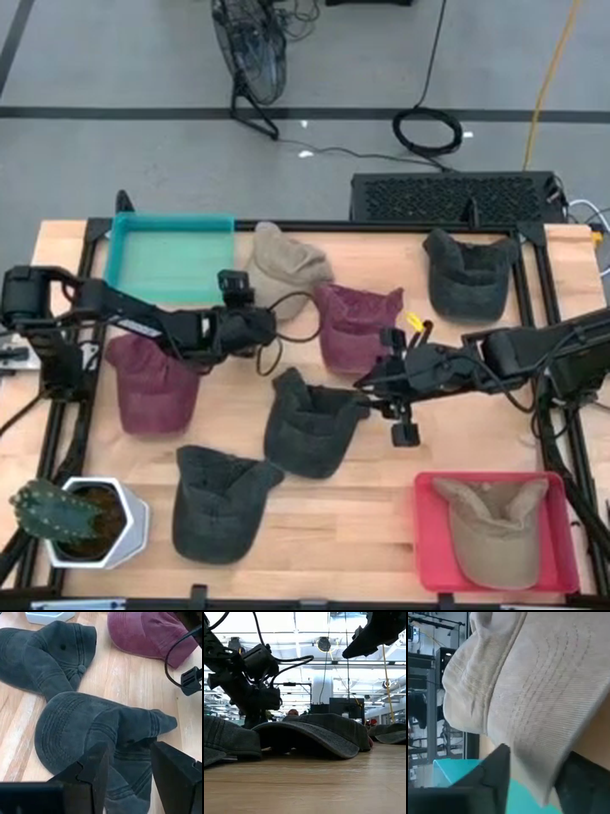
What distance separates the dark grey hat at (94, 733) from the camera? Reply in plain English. 24.0 cm from the camera.
